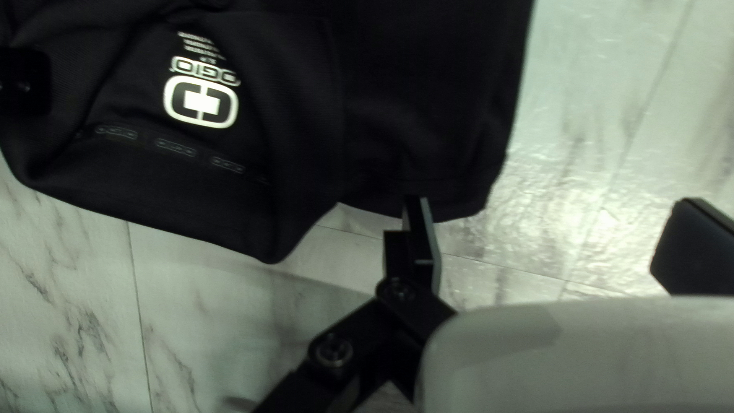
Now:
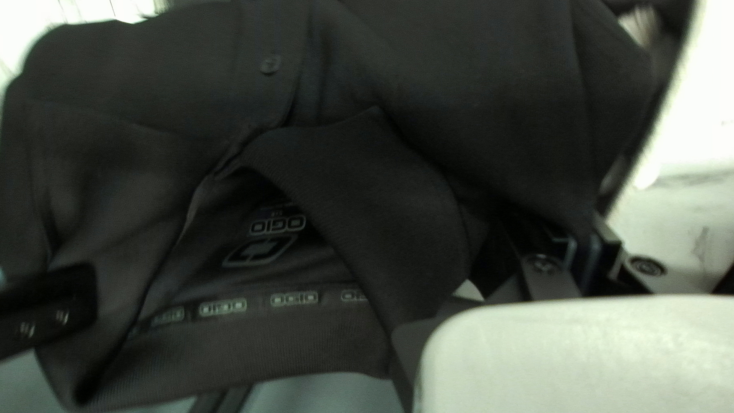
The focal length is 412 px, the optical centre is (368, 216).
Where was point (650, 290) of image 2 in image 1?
on the gripper
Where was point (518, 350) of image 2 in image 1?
on the gripper
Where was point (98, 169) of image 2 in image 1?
out of view
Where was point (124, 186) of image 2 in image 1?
out of view
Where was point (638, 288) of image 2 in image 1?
on the gripper
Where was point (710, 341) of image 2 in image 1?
on the gripper
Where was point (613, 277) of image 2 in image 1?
on the gripper
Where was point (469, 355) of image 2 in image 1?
on the gripper
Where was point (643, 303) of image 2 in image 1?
on the gripper
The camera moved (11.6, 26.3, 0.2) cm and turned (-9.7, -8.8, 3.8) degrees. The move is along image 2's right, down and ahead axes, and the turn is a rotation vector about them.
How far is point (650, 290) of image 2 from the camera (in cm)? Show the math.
Same point in image 1: it moves with the camera, so can't triangulate
Estimated depth ≈ 10.0 cm
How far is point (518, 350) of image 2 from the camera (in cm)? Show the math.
Same point in image 1: it moves with the camera, so can't triangulate
Estimated depth ≈ 6.8 cm
